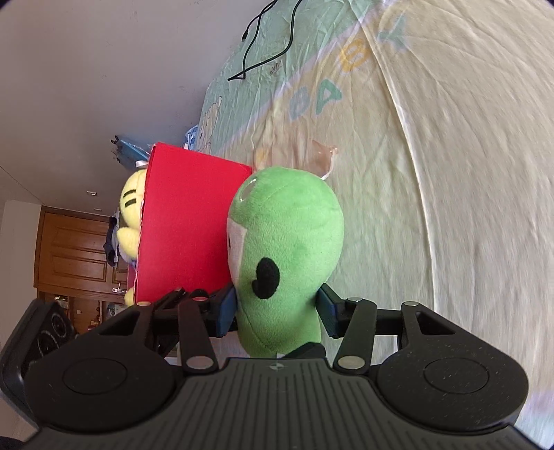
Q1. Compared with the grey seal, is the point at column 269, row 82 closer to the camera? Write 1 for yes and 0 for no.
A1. Grey seal not visible

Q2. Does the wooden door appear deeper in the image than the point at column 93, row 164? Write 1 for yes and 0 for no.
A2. 1

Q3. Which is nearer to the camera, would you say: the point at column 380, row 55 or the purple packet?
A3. Not in this picture

